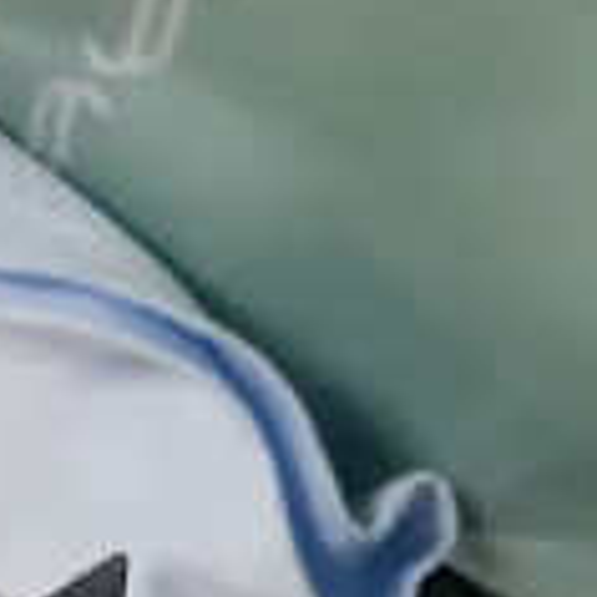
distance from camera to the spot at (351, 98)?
15 centimetres
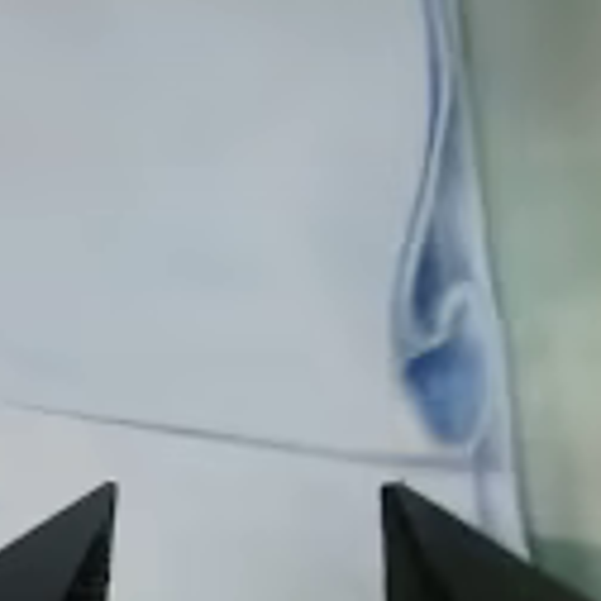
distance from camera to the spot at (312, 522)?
28 centimetres
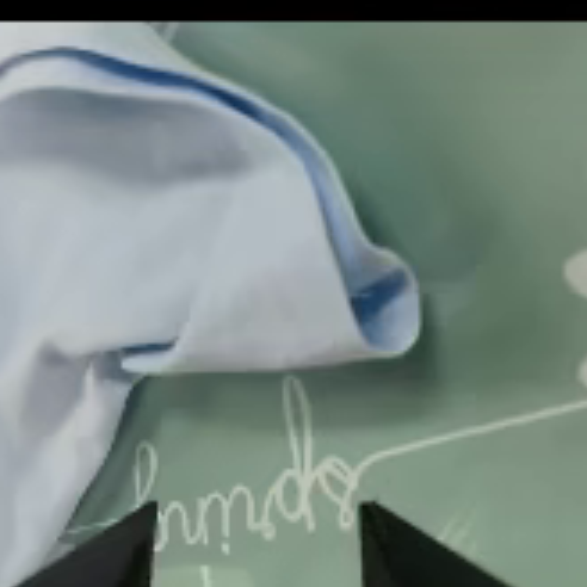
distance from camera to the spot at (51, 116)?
25 centimetres
